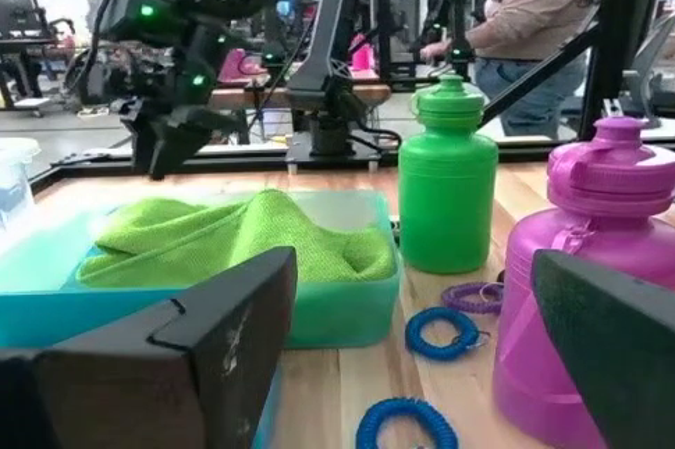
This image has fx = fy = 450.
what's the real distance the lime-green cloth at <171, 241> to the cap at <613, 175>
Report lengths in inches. 13.3 inches
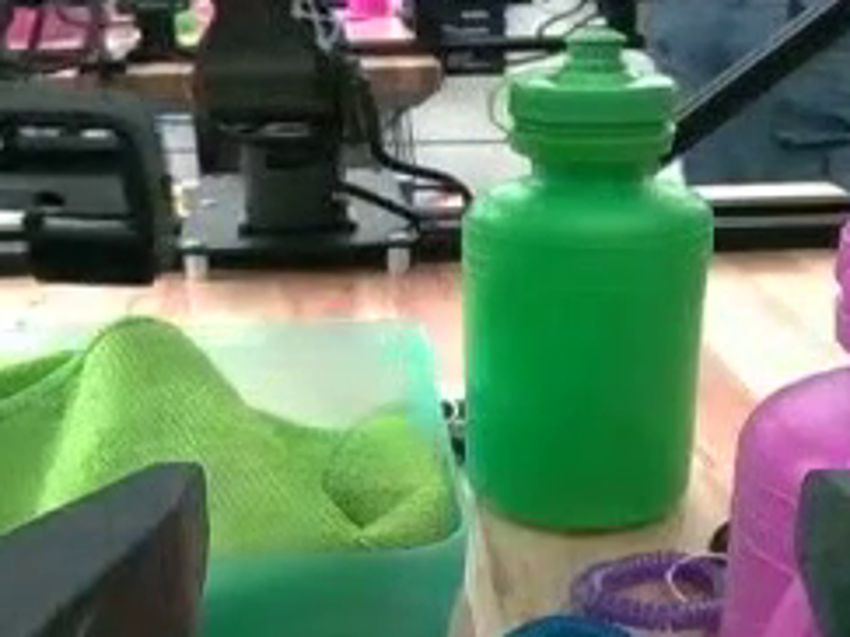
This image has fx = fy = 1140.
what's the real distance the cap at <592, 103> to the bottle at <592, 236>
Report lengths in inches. 1.8 inches
